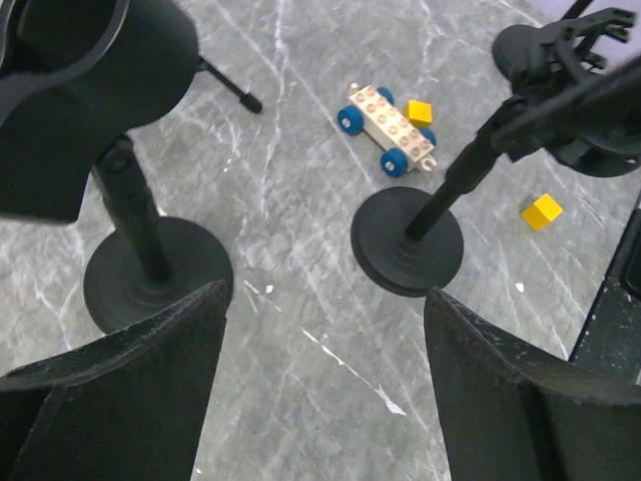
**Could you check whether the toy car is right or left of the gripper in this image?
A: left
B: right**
B

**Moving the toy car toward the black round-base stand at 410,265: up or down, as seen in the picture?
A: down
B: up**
A

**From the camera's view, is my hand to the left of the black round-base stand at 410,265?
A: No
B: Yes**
B

